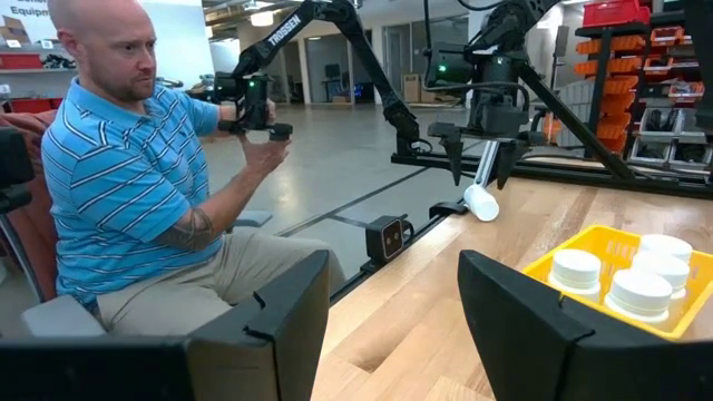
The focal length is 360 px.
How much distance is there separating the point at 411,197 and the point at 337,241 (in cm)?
93.7

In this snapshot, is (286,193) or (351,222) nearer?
(351,222)

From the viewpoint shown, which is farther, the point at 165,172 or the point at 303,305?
the point at 165,172

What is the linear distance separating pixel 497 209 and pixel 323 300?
0.519 meters

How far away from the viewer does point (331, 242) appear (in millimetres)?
2414

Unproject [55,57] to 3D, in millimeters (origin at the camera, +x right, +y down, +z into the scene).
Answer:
(-3050, -1455, 3600)

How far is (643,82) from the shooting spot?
194.8 cm

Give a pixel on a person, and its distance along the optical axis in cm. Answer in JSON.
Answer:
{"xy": [133, 201], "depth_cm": 60.5}

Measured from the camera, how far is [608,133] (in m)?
2.311

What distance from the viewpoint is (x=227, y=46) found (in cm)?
478.8

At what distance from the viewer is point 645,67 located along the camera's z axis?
6.067ft

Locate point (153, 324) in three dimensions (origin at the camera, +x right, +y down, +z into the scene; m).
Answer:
(-0.387, 0.232, 0.677)

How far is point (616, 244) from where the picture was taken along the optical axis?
38.2 centimetres

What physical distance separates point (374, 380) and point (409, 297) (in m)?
0.118

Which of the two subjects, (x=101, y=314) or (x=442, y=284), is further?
(x=101, y=314)

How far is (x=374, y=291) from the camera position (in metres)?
0.417

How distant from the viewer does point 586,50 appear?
228.1 centimetres

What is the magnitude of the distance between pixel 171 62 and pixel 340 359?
5.168 metres
